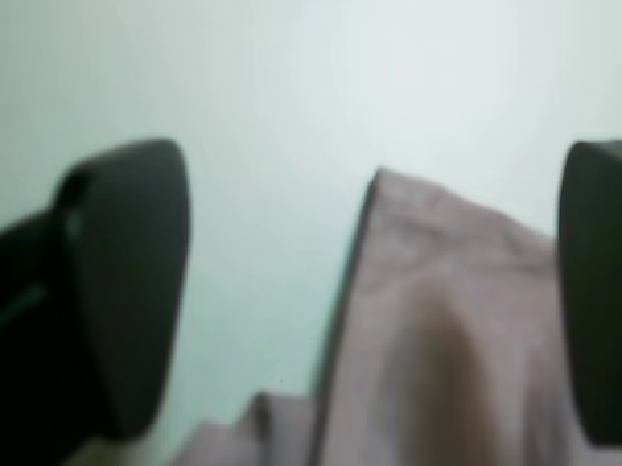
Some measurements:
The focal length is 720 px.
Q1. Depth estimate for point (353, 461), please.
A1. 17.5 centimeters, roughly.

Q2. Checking: how far is point (515, 5) from my camera right now?
A2. 19.5 centimeters or so.

Q3. Compute the depth of point (452, 365) in camera coordinates.
A3. Approximately 17.8 centimeters.

Q4. How far away does point (345, 324) sit from the point where this was shot?
A4. 18.2 centimeters or so.

Q5. Less than 9 centimeters from the camera: is that where point (193, 9) is? Answer yes or no.
A5. No

